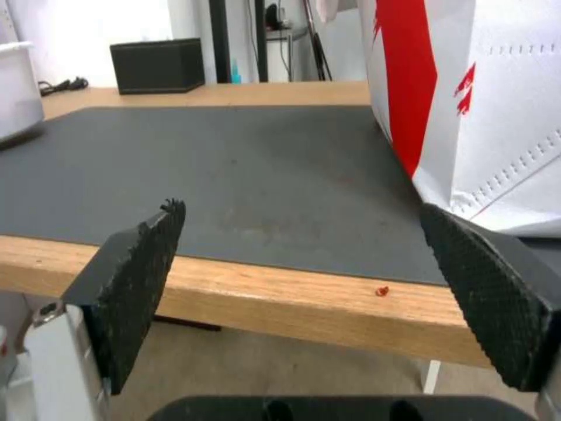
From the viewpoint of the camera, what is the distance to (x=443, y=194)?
0.204m

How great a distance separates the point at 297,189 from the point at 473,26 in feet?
0.567

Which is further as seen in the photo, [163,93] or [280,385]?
[280,385]

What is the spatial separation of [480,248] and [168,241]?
0.110m

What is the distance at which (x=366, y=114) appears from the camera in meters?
0.482

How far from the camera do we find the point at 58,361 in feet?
0.200

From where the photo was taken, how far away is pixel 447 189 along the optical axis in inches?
7.88

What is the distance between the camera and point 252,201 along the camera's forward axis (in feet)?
0.920

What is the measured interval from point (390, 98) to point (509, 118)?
0.085 m

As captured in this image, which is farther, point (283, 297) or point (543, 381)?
point (283, 297)

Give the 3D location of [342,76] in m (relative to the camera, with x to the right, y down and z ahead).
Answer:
(0.608, -1.017, 2.837)

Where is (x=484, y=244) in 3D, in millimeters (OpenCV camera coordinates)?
(66, 8, 92)

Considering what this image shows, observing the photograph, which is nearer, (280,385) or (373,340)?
(373,340)

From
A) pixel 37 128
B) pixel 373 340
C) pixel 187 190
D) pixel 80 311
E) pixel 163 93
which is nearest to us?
pixel 80 311

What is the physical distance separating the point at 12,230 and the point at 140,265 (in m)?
0.277

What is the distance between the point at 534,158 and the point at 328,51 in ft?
9.382

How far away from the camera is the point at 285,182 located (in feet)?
1.009

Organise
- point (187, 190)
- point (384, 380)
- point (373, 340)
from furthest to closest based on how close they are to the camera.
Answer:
point (384, 380), point (187, 190), point (373, 340)

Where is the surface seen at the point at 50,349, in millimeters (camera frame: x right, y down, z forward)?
(-51, 23, 62)

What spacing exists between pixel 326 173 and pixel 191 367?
101.6cm

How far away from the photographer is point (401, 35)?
211mm

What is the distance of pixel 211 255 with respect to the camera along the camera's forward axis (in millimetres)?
220

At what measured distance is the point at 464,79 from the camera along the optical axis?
17.6 cm
